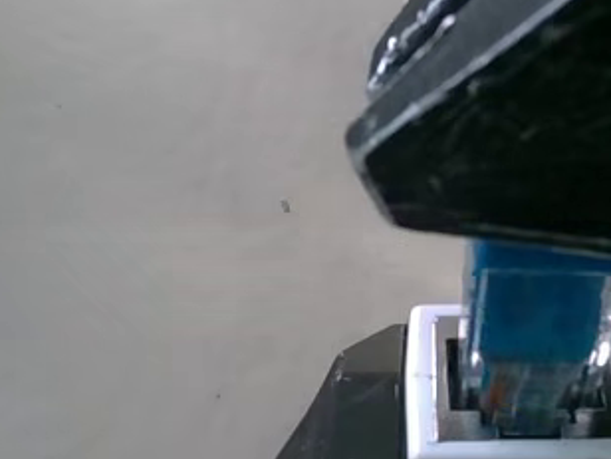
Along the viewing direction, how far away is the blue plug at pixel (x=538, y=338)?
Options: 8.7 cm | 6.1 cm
6.1 cm

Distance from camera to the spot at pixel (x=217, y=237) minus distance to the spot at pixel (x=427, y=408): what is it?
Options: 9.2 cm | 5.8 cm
5.8 cm

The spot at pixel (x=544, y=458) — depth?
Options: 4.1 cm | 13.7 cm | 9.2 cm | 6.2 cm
6.2 cm

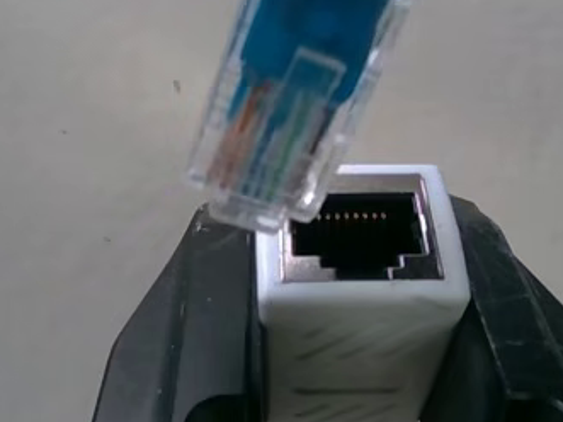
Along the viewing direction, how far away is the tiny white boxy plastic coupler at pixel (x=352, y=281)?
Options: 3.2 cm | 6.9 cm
6.9 cm

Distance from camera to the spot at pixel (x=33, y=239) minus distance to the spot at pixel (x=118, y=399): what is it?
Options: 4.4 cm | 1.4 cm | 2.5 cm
4.4 cm

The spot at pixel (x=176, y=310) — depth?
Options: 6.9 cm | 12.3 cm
6.9 cm

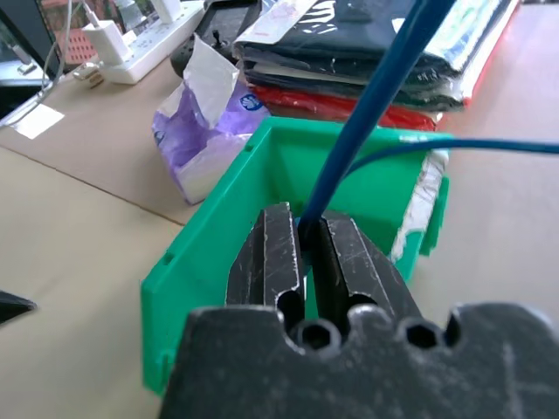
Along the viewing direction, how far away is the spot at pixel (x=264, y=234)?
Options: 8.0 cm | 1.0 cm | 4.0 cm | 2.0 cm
8.0 cm

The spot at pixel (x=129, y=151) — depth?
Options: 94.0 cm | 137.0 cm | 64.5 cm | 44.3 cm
44.3 cm

